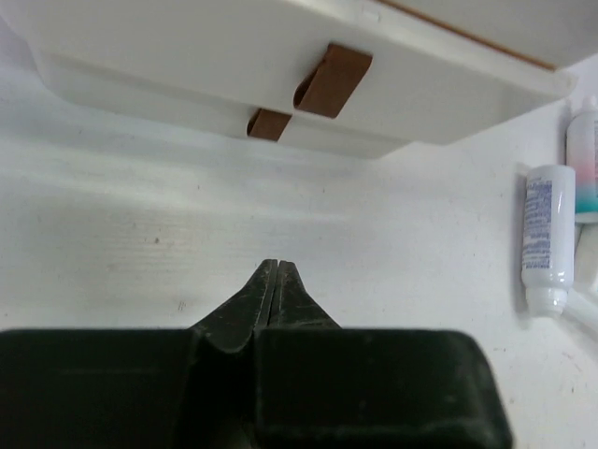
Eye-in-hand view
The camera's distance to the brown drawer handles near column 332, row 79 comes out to 15.7 cm.
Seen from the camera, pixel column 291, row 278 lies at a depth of 11.9 cm.
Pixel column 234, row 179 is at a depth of 26.4 cm.
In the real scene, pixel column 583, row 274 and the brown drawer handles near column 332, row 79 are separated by 40.2 cm, point to point.
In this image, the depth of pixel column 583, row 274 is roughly 39.7 cm.
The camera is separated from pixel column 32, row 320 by 20.2 cm.
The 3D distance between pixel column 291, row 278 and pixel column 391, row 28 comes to 10.3 cm.
